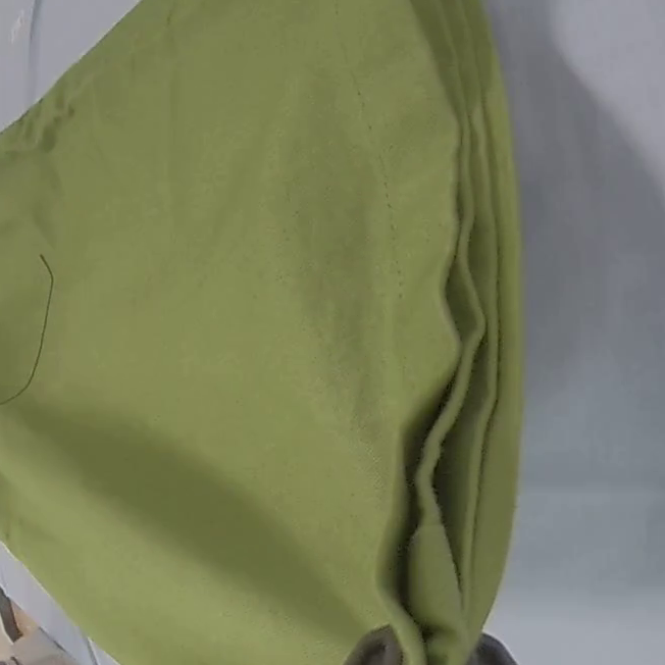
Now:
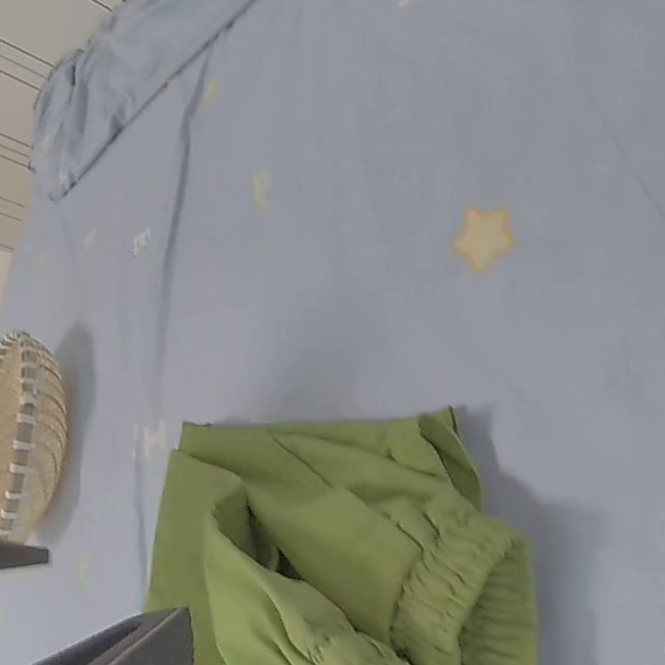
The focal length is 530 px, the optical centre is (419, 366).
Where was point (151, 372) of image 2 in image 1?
hidden
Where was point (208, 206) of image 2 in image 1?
out of view
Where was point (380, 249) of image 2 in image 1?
out of view
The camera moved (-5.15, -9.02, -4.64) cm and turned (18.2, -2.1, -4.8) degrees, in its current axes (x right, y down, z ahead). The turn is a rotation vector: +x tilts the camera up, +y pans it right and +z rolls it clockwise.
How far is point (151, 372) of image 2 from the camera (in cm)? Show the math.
In image 1: hidden, so can't triangulate
Depth by eye: about 45.1 cm
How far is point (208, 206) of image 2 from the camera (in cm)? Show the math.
In image 1: out of view, so can't triangulate
Depth by eye: about 45.5 cm
